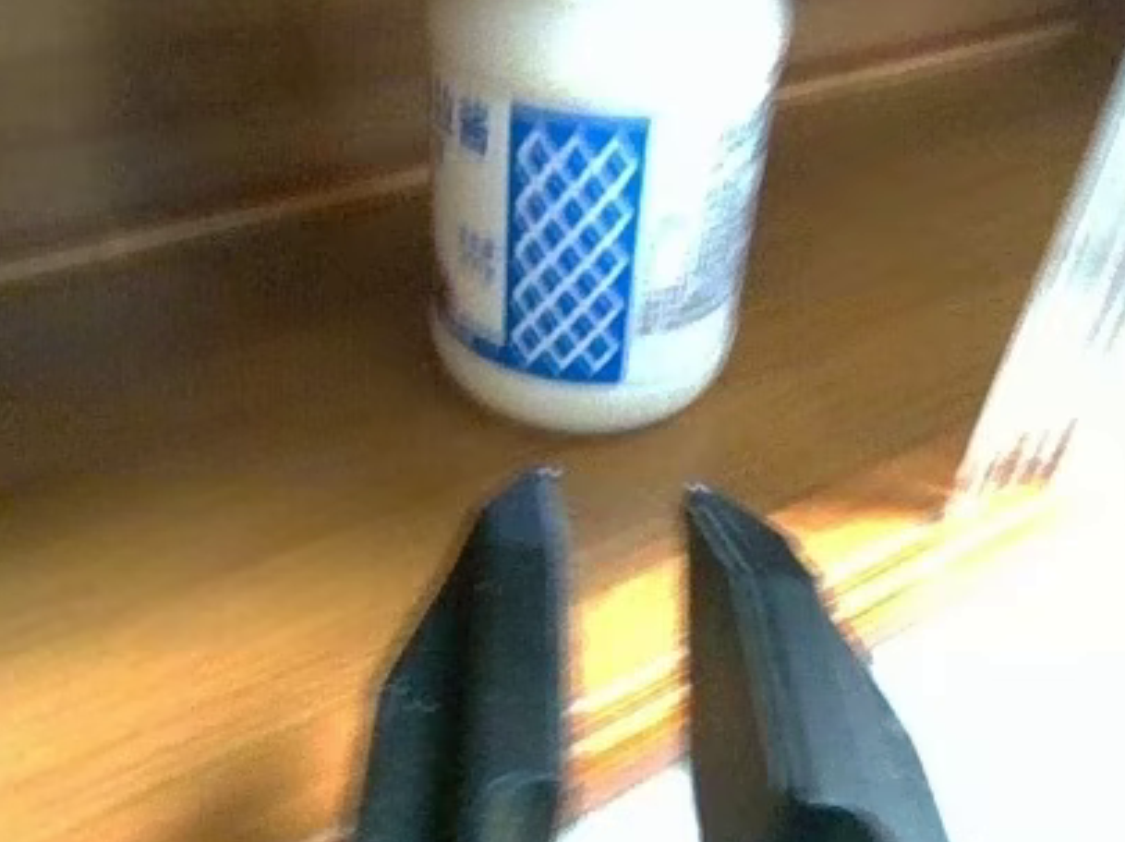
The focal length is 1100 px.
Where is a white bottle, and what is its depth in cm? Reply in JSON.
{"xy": [610, 20], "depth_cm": 17.1}
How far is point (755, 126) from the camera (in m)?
0.191
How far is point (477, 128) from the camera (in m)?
0.187
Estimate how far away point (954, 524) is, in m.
0.204
